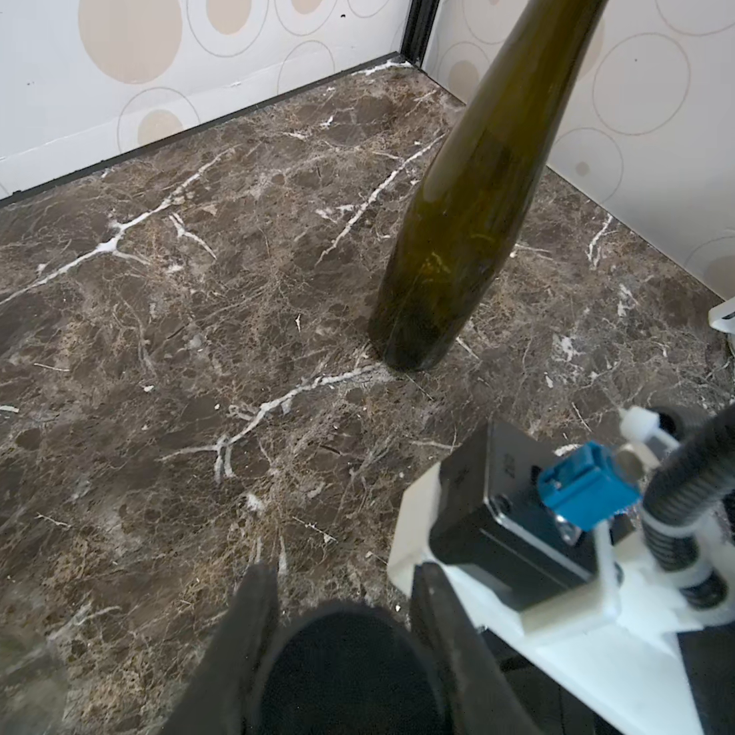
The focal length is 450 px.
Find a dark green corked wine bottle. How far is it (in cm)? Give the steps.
Pixel: (464, 216)
Opposite edges: (458, 122), (544, 166)
Apparent size = sqrt((544 - 458)^2 + (166 - 122)^2) = 97 px
Actual size ≈ 5.2 cm
Distance = focal length * actual size / apparent size = 450 * 5.2 / 97 = 24.1 cm
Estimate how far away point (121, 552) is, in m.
0.300
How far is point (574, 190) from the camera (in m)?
0.562
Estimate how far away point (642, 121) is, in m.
0.544
